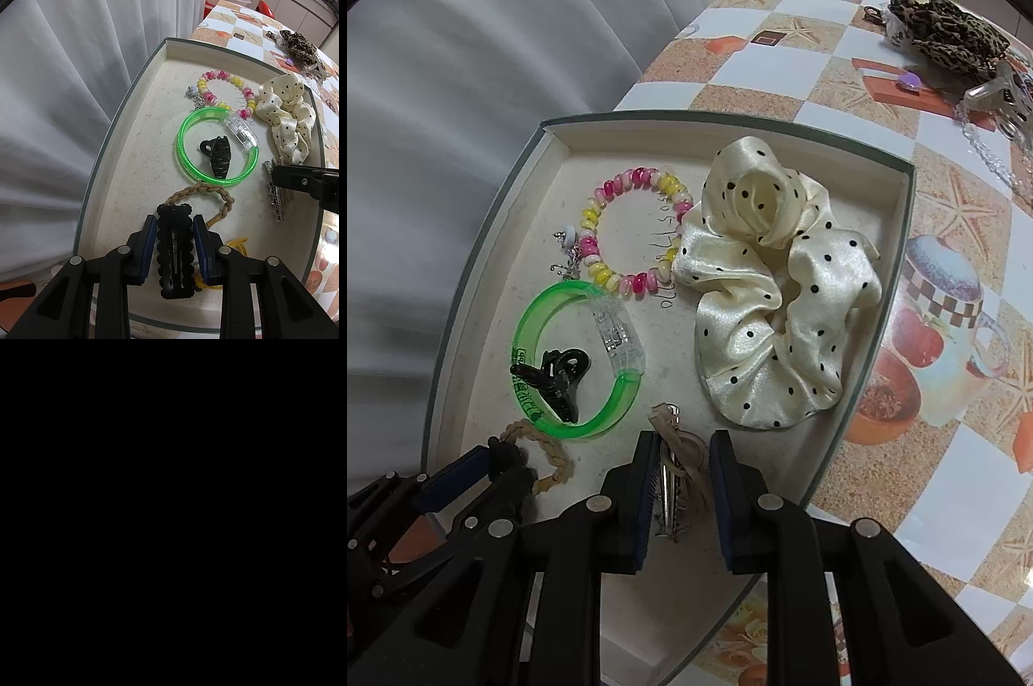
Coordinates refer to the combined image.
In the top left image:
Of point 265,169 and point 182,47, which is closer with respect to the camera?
point 265,169

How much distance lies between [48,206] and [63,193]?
2.79 inches

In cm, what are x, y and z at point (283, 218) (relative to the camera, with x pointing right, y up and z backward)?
(11.5, -4.8, -12.9)

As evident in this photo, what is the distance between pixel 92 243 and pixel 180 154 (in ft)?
0.378

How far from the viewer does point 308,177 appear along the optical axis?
0.085 m

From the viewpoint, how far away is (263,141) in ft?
0.492

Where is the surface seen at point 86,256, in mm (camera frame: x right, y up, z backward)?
(-76, -76, -116)

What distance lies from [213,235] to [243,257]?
0.093ft

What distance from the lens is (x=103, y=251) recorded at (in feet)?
0.428

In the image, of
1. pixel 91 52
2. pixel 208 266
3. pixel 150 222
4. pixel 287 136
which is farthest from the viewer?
pixel 91 52

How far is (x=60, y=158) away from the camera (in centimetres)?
33.1

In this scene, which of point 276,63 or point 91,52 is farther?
point 91,52

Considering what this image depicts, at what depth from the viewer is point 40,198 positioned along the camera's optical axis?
33.8 centimetres

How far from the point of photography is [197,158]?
147 mm

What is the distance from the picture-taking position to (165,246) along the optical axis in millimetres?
117

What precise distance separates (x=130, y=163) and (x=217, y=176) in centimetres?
8.1

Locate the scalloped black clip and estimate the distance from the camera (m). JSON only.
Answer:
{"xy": [175, 250], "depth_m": 0.116}

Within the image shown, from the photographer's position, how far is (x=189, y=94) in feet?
0.542
